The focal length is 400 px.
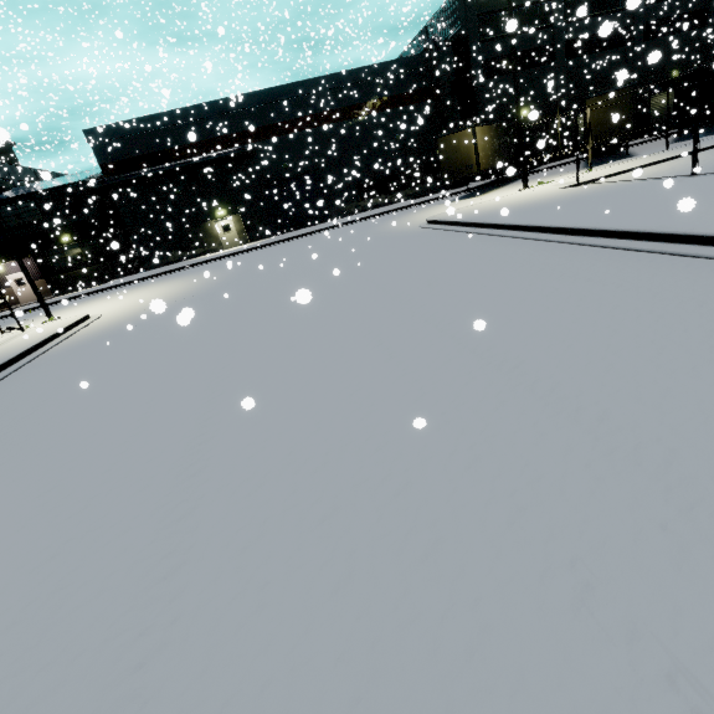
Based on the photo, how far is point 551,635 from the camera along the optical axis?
2144 millimetres

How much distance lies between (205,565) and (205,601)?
347 mm

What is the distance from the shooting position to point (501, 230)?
40.8 feet

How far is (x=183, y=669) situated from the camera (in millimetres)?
2460

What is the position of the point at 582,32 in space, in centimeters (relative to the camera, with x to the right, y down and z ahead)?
(1999, -2872, 3416)

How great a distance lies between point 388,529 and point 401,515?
0.51 feet

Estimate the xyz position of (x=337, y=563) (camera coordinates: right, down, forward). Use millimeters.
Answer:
(-141, 1456, 2871)

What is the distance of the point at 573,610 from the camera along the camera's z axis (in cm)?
222

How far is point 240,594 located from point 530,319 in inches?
199

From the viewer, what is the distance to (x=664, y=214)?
8.54 meters

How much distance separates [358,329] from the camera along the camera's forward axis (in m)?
7.32

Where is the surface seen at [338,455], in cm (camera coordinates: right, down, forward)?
(-19, 98, 403)

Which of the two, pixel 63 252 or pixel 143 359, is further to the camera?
pixel 63 252

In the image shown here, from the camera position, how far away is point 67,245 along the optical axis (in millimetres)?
31616

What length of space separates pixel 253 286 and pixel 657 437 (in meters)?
13.4

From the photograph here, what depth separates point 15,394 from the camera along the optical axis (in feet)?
29.6

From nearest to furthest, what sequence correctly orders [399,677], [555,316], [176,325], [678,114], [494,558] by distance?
[399,677] < [494,558] < [555,316] < [176,325] < [678,114]

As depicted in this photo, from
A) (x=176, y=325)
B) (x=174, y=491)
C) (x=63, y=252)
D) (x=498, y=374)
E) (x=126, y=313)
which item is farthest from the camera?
(x=63, y=252)

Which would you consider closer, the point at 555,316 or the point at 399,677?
the point at 399,677

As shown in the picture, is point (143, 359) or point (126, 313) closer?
point (143, 359)

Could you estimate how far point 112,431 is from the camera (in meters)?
5.87

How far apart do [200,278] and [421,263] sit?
554 inches

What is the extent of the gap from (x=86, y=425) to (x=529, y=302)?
7401 millimetres
